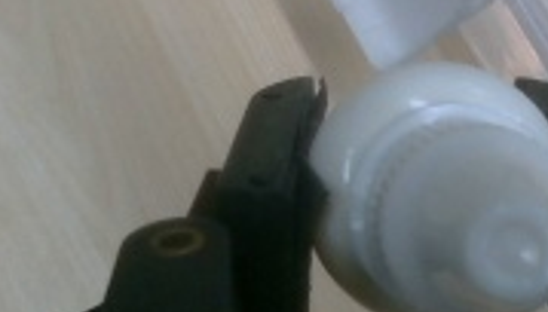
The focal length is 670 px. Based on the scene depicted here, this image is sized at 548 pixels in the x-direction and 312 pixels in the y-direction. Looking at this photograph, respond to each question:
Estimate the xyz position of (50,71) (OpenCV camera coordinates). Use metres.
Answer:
(-0.088, -0.034, 0.273)

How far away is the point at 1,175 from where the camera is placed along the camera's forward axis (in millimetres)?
277

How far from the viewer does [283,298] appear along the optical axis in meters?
0.078

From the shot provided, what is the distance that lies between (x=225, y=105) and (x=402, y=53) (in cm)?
8.9

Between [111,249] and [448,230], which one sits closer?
[448,230]

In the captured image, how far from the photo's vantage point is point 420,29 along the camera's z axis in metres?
0.190

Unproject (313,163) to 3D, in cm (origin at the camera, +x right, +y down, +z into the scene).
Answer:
(0.5, 0.1, 8.6)

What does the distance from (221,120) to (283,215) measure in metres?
0.191

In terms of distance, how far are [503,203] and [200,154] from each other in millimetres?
206

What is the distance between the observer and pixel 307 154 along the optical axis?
0.289 feet

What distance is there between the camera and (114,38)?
0.270 m

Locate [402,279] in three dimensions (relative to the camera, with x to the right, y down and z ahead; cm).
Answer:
(1.4, 1.4, 7.4)

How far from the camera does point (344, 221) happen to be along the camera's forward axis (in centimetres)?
7.9

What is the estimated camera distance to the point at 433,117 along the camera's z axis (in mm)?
78

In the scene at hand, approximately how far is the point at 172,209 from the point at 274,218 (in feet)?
0.644

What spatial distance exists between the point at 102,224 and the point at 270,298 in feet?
0.671

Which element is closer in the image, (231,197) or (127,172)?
(231,197)

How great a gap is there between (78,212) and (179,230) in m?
0.209

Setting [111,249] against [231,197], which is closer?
[231,197]

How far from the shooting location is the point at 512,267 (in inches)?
2.62

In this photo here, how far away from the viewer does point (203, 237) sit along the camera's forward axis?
7.3 centimetres
